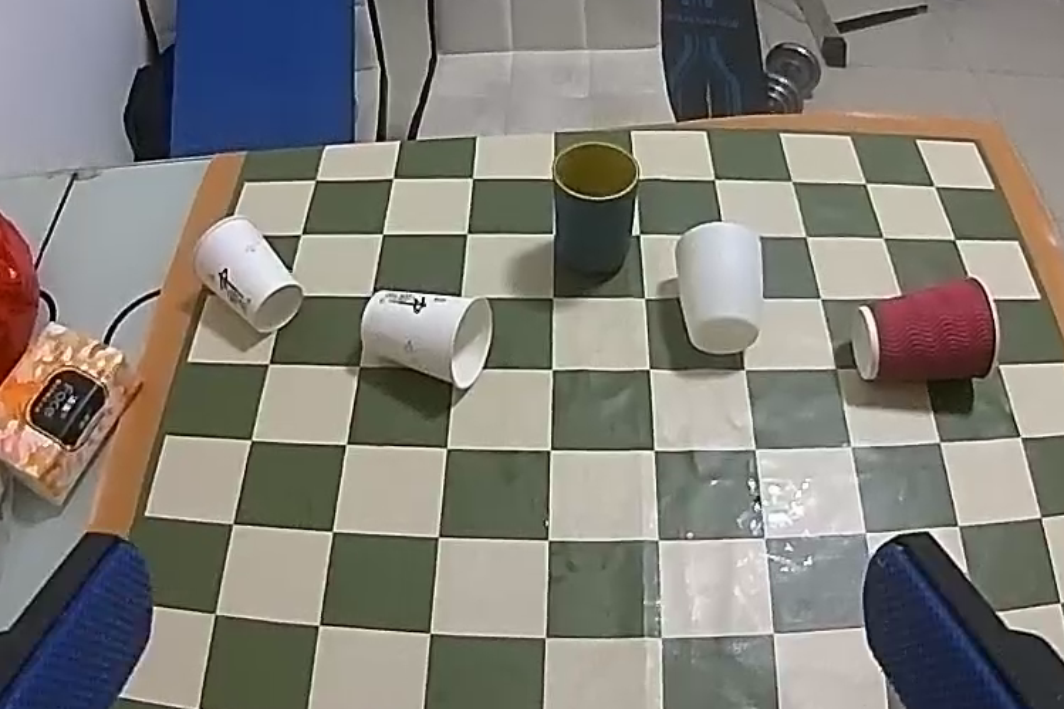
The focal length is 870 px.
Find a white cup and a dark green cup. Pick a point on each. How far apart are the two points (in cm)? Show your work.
White cup: pixel (719, 287), depth: about 66.9 cm
Dark green cup: pixel (594, 205), depth: about 68.6 cm
Difference in the image plane: about 11.7 cm
Depth difference = 68.6 - 66.9 = 1.7 cm
Total distance = sqrt(difference in the image plane^2 + depth difference^2) = sqrt(11.7^2 + 1.7^2) = 11.8 cm
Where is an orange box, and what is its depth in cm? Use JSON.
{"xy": [61, 411], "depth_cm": 63.2}
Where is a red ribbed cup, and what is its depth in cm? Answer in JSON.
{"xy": [928, 330], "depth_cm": 62.5}
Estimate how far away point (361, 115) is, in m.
1.379
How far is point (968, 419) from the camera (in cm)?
64.0
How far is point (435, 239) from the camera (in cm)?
79.9
